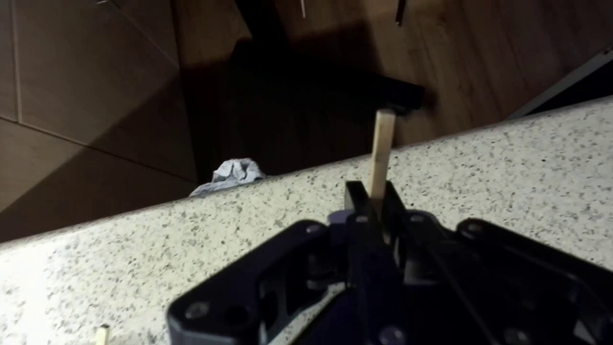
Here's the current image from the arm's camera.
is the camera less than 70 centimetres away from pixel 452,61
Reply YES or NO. NO
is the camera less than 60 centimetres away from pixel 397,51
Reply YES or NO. NO
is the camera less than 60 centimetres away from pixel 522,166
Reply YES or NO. YES
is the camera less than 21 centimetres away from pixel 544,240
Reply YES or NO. NO
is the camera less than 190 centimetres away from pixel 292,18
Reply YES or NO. YES
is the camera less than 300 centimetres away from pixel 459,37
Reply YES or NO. YES
